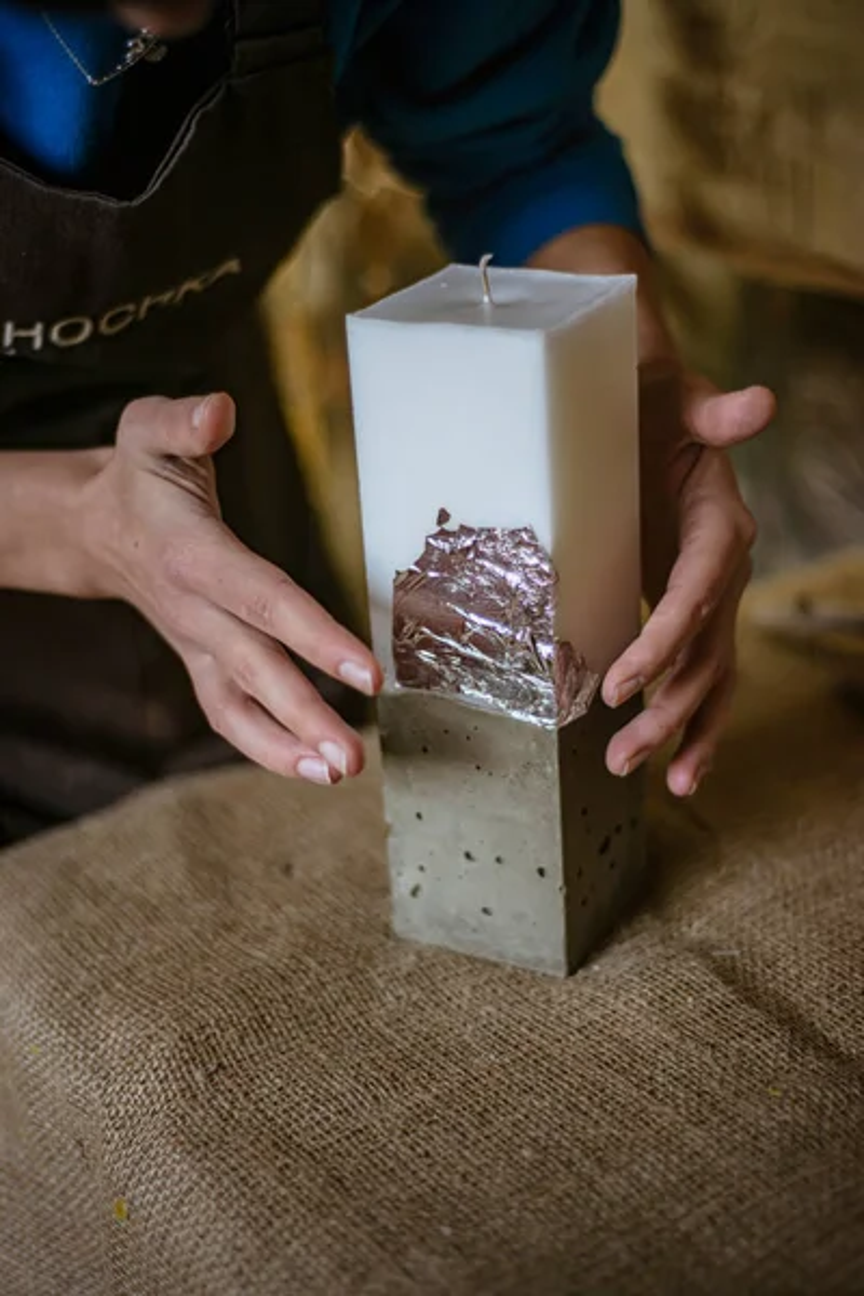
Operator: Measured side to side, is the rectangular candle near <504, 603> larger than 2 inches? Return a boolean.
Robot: true
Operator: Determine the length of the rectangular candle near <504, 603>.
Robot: ~9.3 inches
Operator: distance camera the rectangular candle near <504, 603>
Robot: ~34.0 inches
